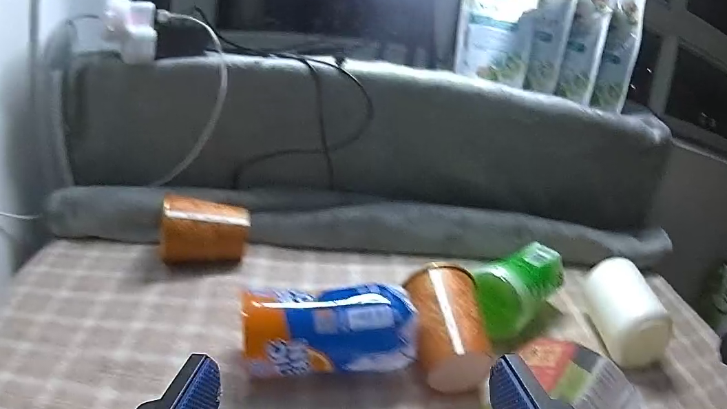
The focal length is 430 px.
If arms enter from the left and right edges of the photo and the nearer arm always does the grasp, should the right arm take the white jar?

yes

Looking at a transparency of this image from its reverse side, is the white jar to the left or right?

left

